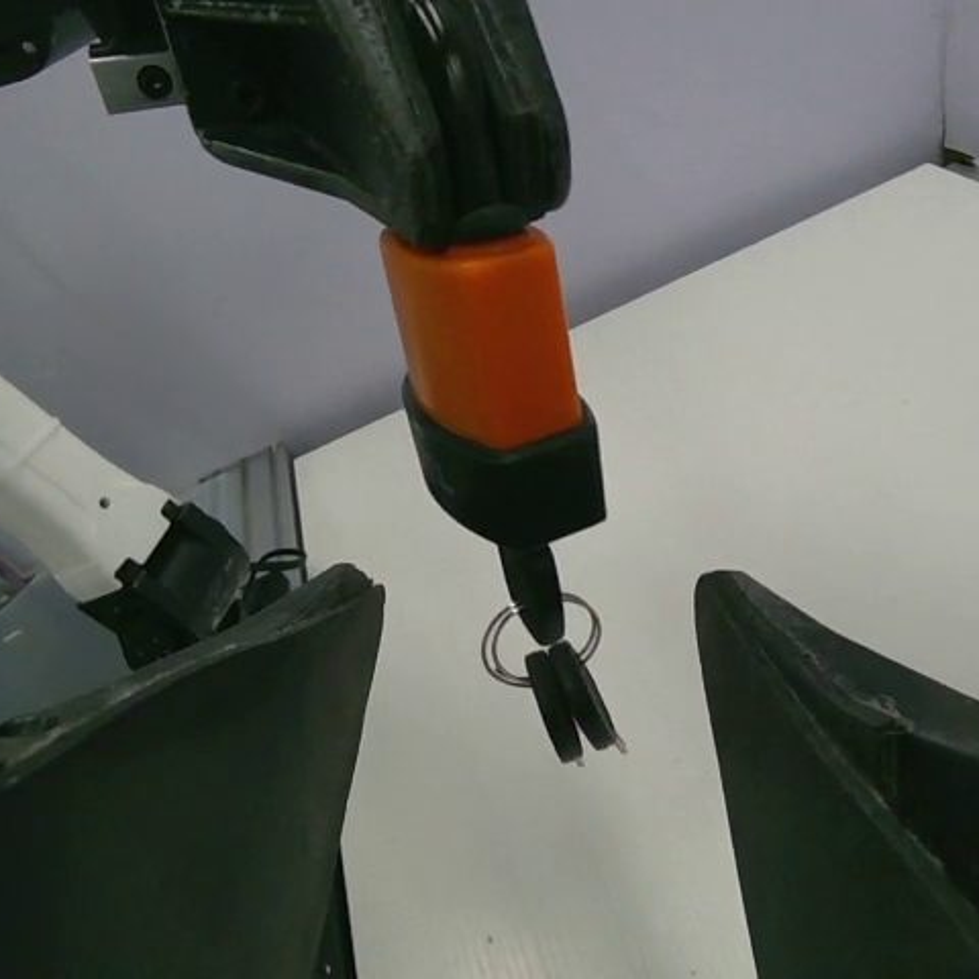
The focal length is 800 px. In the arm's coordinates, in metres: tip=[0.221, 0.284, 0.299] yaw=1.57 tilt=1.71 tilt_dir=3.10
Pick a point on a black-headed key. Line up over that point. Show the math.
Black-headed key: at (561, 694)
Going straight down, the gripper lands at: (536, 583)
Gap right in the picture ≈ -0.001 m
Gap up in the picture ≈ -0.013 m
Picture right, in the arm's axes = (cos(yaw), sin(yaw)) = (cos(1.57), sin(1.57)) = (0.001, 1.000)
Picture up, in the arm's axes = (-sin(yaw), cos(yaw)) = (-1.000, 0.001)
Move = gap right * picture right + gap up * picture up = -0.001 * (0.001, 1.000) + (-0.013) * (-1.000, 0.001) = (0.013, -0.001) m
Target = tip + move = (0.221, 0.284) + (0.013, -0.001) = (0.234, 0.283) m
Distance to move = sqrt(0.013^2 + (-0.001)^2) = 0.013 m
Lined up already (within 0.02 m)? 0.013 < 0.02, so yes
